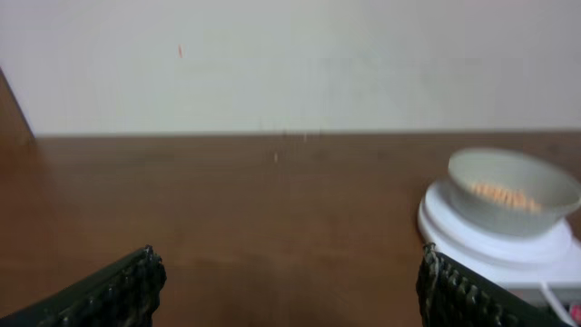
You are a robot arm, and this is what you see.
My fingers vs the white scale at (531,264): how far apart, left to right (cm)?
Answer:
right: 22.8 centimetres
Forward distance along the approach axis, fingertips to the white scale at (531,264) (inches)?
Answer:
5.4 inches
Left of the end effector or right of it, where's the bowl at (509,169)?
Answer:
right
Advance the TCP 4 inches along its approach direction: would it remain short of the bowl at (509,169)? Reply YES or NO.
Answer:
YES
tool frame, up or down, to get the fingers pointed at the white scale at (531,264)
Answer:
down
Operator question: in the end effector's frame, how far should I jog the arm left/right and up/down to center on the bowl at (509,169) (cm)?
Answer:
right: 26.0 centimetres / down: 8.7 centimetres
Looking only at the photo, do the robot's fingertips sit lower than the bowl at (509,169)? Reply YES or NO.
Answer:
YES
